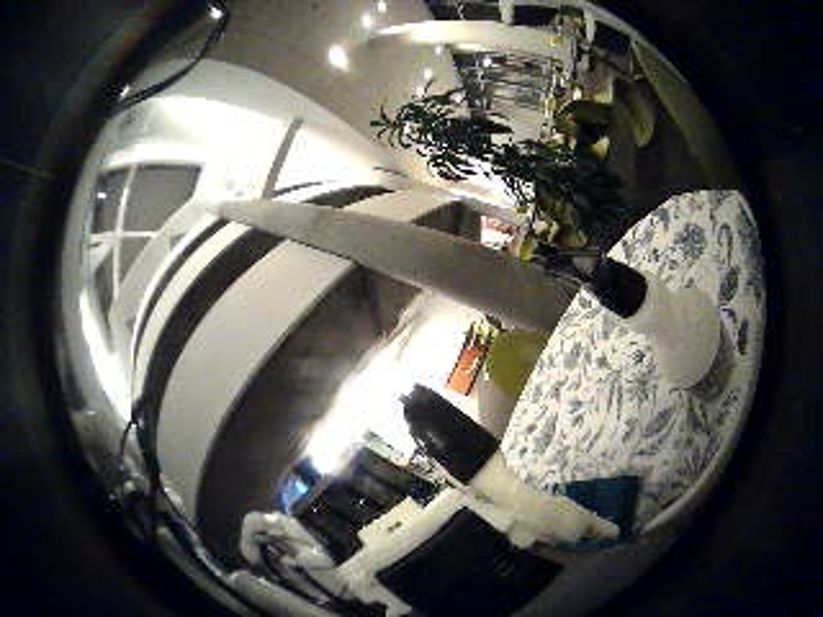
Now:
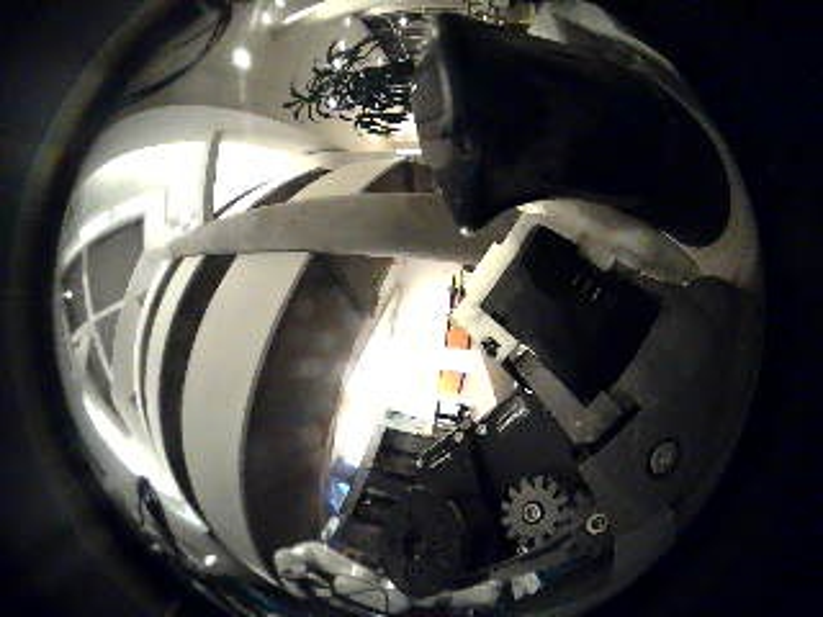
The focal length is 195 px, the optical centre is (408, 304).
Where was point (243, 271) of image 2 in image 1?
[285, 255]
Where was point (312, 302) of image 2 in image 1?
[338, 306]
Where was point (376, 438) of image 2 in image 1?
[350, 452]
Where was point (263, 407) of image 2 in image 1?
[261, 384]
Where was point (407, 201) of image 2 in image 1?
[454, 244]
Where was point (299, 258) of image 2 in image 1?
[342, 264]
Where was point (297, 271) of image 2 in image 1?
[336, 275]
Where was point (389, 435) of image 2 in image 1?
[363, 454]
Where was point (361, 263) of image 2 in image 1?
[392, 285]
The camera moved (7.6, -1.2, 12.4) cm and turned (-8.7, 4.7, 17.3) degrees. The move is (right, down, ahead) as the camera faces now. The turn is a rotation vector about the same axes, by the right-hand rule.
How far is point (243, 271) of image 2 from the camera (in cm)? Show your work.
In image 1: (285, 255)
Lens distortion: too large to triangulate
Depth by eye ≈ 191.3 cm
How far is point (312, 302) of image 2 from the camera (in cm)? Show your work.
In image 1: (338, 306)
Lens distortion: small
Without the rotation = (338, 306) rotated by (8.7, -4.7, -17.3) degrees = (319, 300)
Disparity in x = 319 - 312 = 7 px, too small to triangulate
Depth by eye ≈ 200.0 cm
